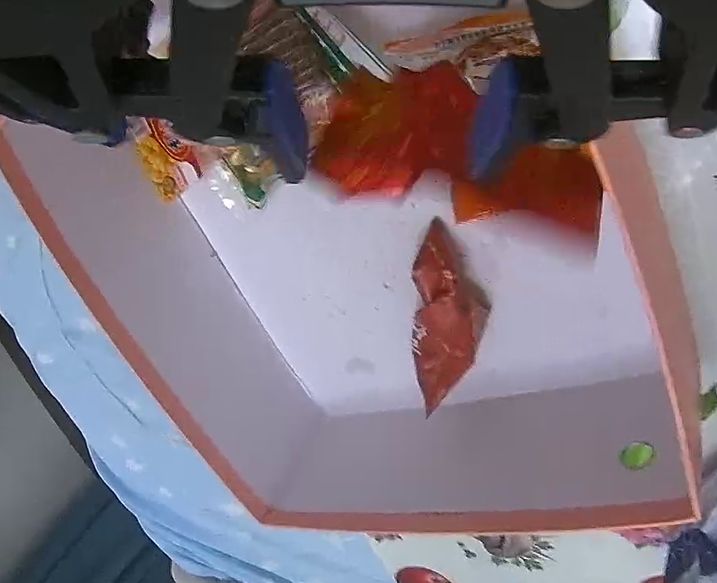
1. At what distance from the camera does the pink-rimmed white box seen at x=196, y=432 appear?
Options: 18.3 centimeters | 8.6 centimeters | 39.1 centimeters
39.1 centimeters
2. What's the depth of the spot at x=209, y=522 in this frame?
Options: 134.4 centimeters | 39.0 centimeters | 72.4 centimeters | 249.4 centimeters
72.4 centimeters
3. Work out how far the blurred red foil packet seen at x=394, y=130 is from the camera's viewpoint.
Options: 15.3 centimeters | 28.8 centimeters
15.3 centimeters
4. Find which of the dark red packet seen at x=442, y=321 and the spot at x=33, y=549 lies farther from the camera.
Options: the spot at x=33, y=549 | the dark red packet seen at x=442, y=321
the spot at x=33, y=549
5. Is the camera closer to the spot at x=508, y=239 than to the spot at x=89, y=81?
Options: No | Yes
No
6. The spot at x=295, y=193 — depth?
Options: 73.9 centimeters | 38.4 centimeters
38.4 centimeters
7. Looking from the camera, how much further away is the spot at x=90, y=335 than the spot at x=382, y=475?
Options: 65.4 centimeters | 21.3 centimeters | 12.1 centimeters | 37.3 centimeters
21.3 centimeters
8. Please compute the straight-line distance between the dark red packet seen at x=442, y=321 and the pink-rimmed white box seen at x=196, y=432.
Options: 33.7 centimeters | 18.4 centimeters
18.4 centimeters
